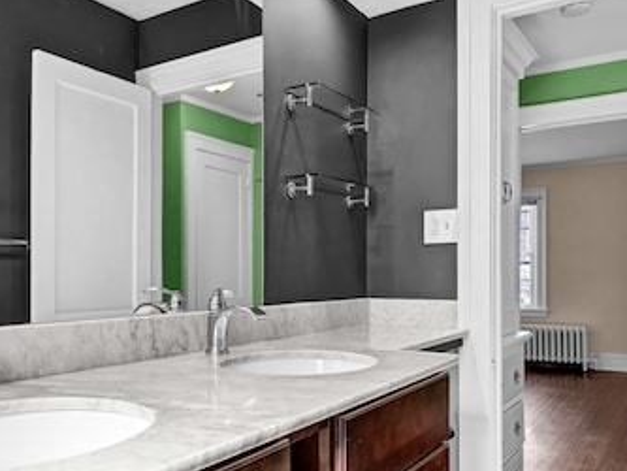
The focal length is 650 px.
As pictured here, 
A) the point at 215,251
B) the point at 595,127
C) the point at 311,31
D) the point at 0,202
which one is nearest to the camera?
the point at 0,202

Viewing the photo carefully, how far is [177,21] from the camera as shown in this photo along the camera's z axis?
1573 mm

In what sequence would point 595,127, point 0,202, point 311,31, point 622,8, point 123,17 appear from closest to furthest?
point 0,202, point 123,17, point 311,31, point 622,8, point 595,127

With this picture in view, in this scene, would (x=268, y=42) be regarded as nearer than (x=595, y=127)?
Yes

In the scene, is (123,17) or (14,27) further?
(123,17)

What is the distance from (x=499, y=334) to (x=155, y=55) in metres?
1.51

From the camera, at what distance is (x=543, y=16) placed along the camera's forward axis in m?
3.39

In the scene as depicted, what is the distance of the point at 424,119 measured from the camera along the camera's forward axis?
249 centimetres

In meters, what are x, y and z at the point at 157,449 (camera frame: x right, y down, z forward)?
(-0.18, 0.25, 0.73)

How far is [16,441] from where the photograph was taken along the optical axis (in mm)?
939

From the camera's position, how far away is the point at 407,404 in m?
1.37

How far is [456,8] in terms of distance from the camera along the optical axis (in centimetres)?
245

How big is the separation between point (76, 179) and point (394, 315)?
1487mm

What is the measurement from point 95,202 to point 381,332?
49.0 inches

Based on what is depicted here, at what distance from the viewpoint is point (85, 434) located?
97 centimetres

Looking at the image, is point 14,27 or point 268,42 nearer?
point 14,27

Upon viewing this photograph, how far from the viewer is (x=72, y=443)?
3.15 ft

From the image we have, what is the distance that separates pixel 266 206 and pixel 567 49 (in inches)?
102

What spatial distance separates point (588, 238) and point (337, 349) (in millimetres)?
6251

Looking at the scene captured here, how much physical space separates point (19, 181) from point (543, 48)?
11.0 ft

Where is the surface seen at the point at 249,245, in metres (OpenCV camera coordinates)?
(-0.19, 0.03, 1.91)

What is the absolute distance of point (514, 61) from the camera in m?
3.00

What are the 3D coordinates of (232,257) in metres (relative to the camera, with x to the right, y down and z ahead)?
(-0.23, 0.06, 1.82)
